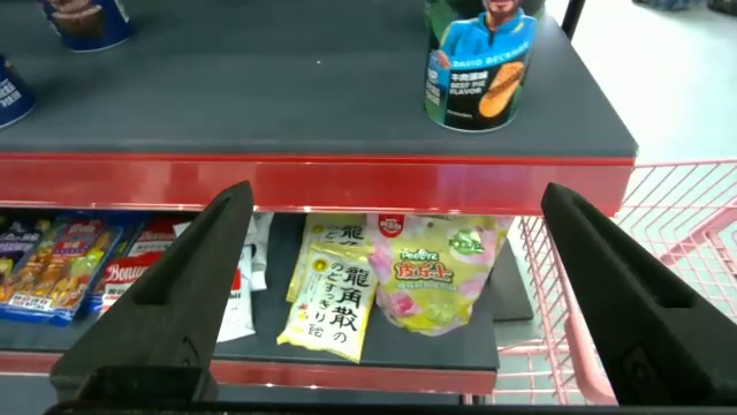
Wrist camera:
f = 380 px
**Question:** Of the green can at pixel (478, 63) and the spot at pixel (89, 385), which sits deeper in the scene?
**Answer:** green can at pixel (478, 63)

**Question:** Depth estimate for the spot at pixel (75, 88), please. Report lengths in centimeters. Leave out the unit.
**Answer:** 32.5

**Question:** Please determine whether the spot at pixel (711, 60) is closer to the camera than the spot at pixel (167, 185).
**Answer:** no

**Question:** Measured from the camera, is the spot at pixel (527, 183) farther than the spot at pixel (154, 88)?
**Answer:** no

